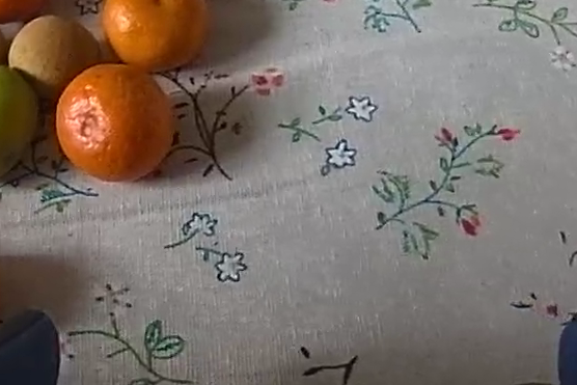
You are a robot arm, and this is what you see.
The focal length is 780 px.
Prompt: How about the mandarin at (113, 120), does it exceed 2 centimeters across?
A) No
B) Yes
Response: B

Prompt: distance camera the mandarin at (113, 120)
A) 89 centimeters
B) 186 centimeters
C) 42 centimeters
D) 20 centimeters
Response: D

